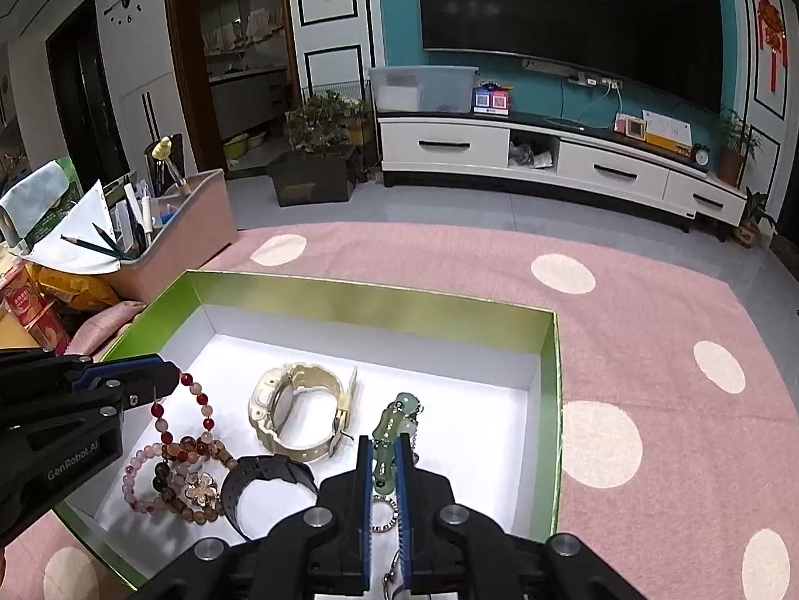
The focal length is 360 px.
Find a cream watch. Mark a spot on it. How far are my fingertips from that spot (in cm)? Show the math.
Where the fingertips would meet: pixel (388, 453), depth ≈ 12.9 cm
Cream watch: pixel (272, 400), depth ≈ 20.8 cm
Forward = object depth - fingertip depth = 20.8 - 12.9 = 7.9 cm
Right of the fingertips ≈ -6.9 cm
Down from the fingertips ≈ -0.9 cm
Total distance = √(forward² + right² + down²) = √(7.9² + (-6.9)² + (-0.9)²) = 10.5 cm
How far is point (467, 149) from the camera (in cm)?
144.1
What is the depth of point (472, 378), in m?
0.25
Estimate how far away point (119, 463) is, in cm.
20.8
